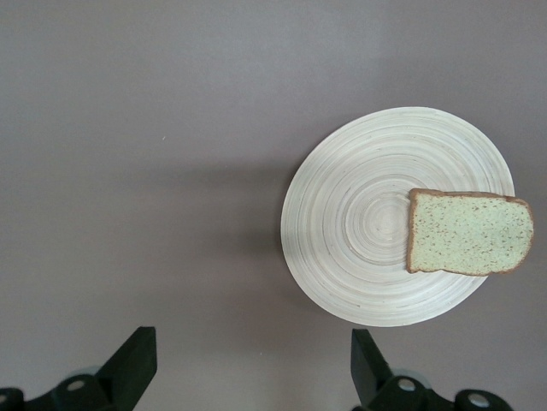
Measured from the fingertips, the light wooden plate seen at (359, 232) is 32.1 cm away.
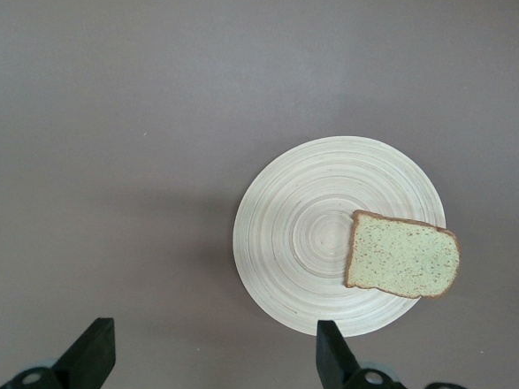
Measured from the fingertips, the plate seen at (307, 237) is 36.9 cm away.
